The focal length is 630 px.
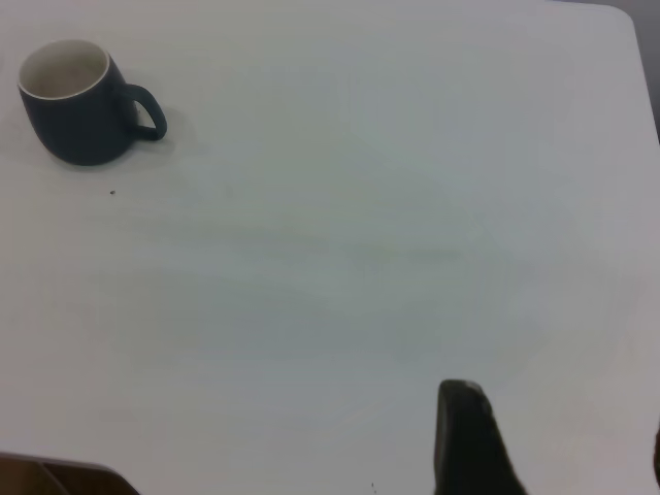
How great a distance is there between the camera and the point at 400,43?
0.70 meters

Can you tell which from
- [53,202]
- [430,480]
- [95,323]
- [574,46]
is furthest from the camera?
[574,46]

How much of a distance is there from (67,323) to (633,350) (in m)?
0.45

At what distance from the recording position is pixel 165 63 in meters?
0.69

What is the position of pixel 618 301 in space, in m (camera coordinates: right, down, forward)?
(0.242, 0.040, 0.522)

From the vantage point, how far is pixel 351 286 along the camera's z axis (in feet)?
1.75

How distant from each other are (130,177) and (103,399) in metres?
0.22

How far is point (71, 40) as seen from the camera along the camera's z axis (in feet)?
1.87

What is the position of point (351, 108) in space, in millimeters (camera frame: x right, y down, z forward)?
(27, -148, 645)

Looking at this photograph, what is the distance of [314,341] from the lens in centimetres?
50.4

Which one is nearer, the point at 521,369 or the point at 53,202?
the point at 521,369

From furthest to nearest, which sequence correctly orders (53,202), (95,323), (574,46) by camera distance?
(574,46), (53,202), (95,323)

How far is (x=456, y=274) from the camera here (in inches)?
21.15

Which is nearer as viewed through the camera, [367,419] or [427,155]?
[367,419]

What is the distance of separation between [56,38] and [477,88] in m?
0.47

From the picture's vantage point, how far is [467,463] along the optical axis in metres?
0.09

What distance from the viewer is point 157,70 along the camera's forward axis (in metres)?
0.68

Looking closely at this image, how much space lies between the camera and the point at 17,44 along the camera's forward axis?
70.3 centimetres

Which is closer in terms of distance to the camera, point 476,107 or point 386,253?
point 386,253

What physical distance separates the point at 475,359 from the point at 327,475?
0.15 metres

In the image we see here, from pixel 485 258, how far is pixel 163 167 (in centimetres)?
31.2

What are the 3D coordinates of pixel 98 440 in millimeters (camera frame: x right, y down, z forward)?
(-165, 138, 463)

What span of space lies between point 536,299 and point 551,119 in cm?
21.3
